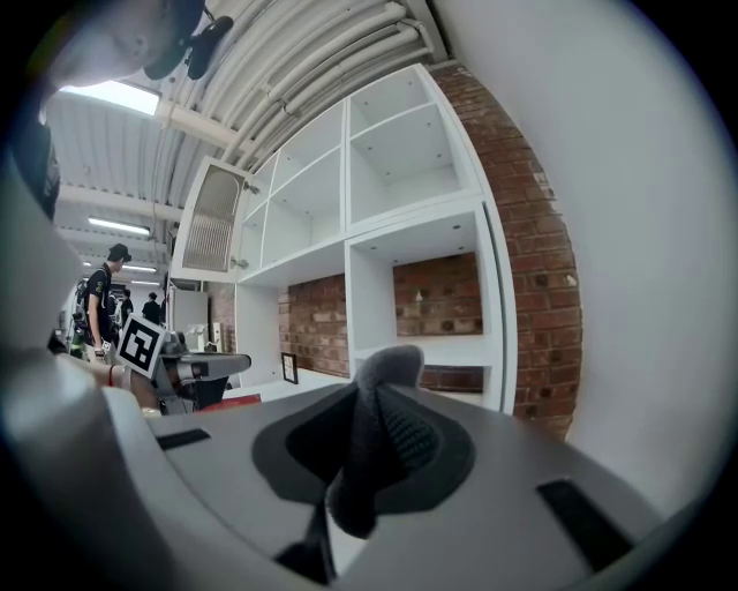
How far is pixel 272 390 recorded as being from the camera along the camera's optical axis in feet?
2.29

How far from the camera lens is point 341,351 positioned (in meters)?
0.77

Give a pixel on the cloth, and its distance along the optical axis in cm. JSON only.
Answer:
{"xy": [375, 434], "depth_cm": 9.8}

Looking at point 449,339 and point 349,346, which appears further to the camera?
point 449,339

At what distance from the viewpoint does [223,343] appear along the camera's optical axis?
1.50 metres

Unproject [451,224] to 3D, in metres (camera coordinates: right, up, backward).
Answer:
(0.151, 0.135, -0.292)

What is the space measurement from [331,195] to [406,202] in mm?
316

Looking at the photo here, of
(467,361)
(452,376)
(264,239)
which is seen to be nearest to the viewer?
(467,361)

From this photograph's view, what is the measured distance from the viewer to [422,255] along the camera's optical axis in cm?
47.2

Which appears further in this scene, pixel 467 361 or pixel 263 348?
pixel 263 348

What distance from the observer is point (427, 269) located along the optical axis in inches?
23.33

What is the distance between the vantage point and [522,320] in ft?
1.40

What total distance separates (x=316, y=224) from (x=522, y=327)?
37.03 inches

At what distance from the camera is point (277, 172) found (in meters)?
0.65

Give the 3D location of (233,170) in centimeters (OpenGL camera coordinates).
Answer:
(-76.6, 71.2, -69.5)

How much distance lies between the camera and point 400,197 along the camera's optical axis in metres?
0.59

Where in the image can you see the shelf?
(428, 345)

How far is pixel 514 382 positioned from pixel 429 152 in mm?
648

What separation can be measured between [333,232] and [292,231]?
0.619ft
